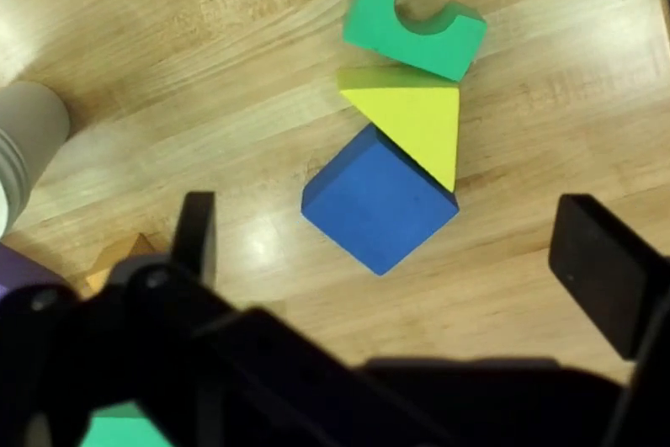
- gripper aperture needed for the blue block located at column 378, row 204? No need to be exact. Answer in a sentence.
- The blue block located at column 378, row 204 is approximately 8 cm in width.
- If I'm looking through this camera, how far away is the blue block located at column 378, row 204? No need to be exact. Answer in a sentence.
- From the viewpoint of this photo, the blue block located at column 378, row 204 is 41 cm away.
- Estimate depth: the small notched green block located at column 434, row 45. No need to be exact. Answer in a sentence.
- The estimated depth of the small notched green block located at column 434, row 45 from the camera is 36 cm.
